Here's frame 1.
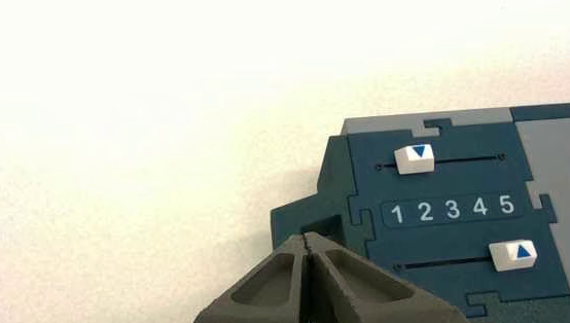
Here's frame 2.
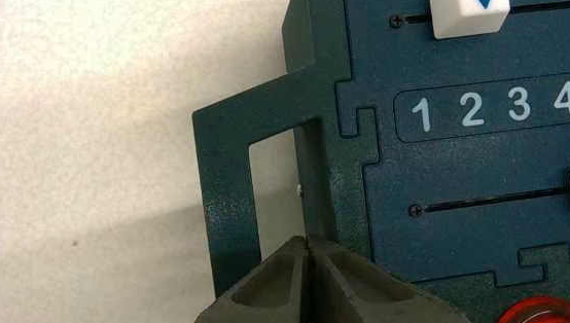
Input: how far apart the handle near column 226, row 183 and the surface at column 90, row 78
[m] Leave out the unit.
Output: 0.115
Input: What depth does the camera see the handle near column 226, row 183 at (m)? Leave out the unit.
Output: 0.127
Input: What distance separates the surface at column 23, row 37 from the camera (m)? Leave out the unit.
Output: 0.201
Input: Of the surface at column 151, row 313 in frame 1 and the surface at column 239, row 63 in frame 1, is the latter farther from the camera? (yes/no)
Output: yes
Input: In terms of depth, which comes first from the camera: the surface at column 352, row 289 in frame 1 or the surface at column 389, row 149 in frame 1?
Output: surface at column 352, row 289 in frame 1
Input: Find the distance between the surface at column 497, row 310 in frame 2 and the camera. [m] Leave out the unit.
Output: 0.136
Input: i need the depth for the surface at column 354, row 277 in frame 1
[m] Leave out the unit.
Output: 0.101
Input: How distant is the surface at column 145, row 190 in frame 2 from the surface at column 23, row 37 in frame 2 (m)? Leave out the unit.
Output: 0.088
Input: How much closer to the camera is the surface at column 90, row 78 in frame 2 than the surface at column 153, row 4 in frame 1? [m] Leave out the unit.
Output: 0.198
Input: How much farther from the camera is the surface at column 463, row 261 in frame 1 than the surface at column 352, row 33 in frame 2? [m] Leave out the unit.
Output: 0.097
